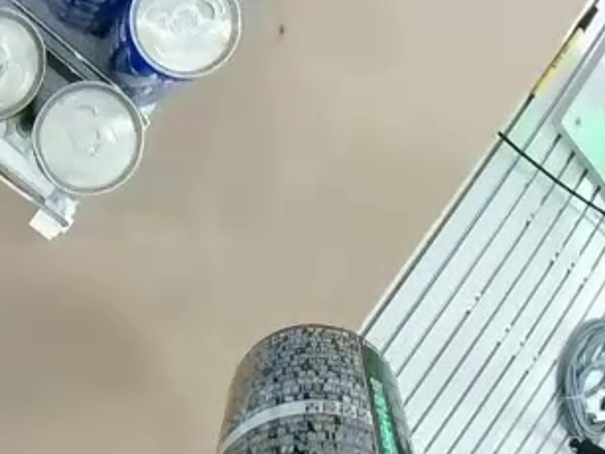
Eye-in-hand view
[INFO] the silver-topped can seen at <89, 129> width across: 5 cm.
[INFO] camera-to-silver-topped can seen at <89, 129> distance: 31 cm.
